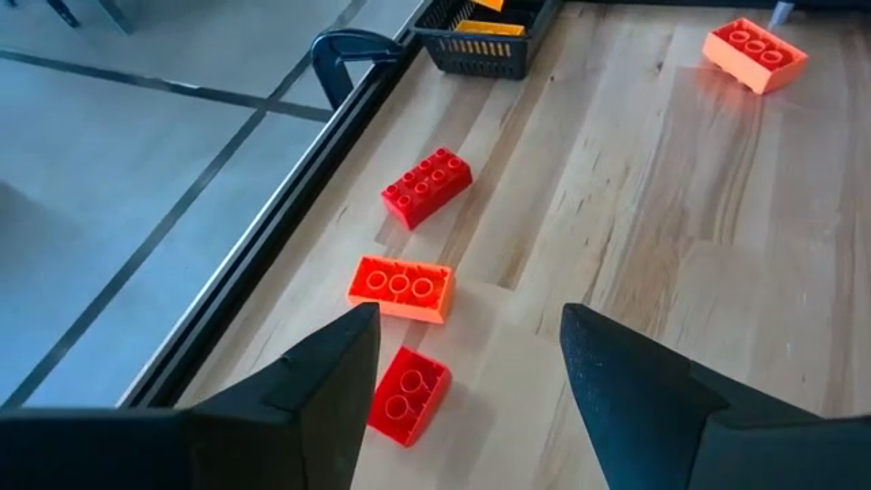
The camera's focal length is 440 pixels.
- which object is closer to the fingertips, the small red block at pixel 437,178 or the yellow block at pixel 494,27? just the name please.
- The small red block
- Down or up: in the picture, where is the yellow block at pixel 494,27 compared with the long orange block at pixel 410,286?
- Up
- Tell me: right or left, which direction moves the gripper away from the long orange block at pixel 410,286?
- Right
